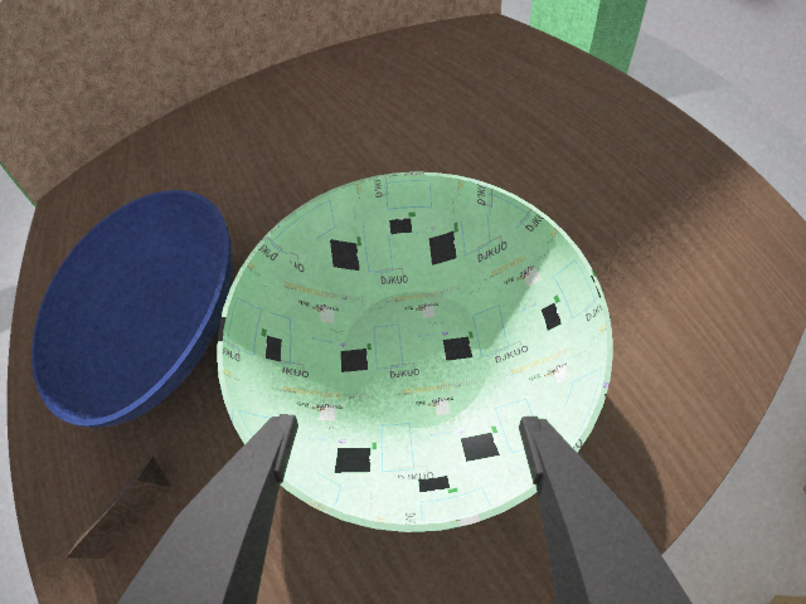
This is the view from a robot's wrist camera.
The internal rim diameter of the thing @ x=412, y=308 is 9.2 inches.
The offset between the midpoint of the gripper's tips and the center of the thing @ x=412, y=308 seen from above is 3.0 inches.
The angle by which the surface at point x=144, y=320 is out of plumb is 90°.
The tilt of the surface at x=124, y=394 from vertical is 57°.
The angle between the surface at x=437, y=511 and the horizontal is 62°.
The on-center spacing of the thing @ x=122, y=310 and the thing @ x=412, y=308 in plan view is 9.6 inches.
